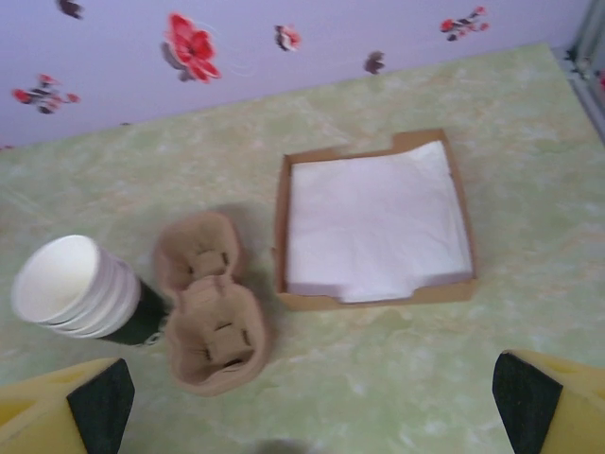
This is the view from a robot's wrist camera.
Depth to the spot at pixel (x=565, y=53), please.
56.5 cm.

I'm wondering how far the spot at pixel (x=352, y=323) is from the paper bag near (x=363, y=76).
I can't find the paper bag in this picture.

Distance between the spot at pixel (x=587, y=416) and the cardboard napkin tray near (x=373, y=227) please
38.3 cm.

